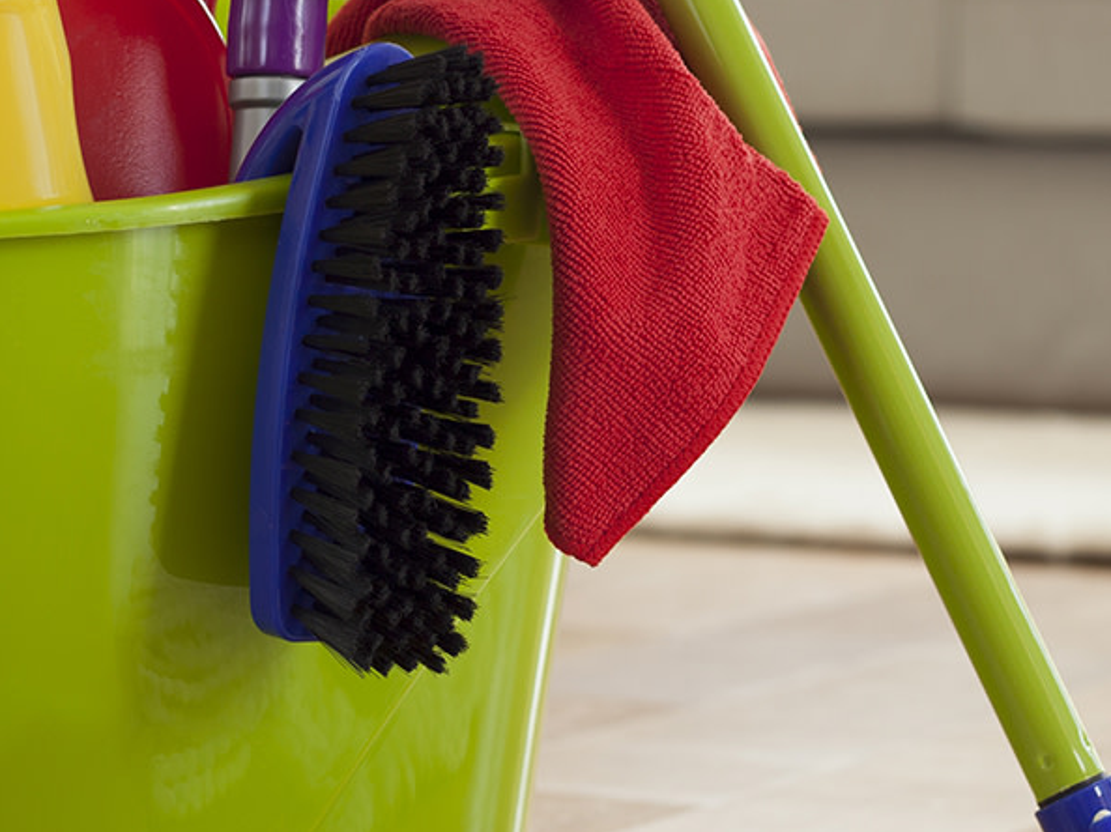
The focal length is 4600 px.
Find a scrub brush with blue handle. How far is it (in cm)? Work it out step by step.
Pixel: (378, 358)
Opposite edges: (363, 672), (391, 43)
Apparent size = sqrt((391 - 363)^2 + (672 - 43)^2) = 630 px
Actual size: about 19.8 cm
Distance from the camera = focal length * actual size / apparent size = 4600 * 19.8 / 630 = 144.6 cm
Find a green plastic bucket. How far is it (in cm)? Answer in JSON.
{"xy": [68, 631], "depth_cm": 147.5}
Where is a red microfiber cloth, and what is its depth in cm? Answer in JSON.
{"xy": [616, 206], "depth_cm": 149.5}
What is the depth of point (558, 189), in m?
1.480
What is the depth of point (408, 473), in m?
1.442
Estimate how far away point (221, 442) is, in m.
1.490
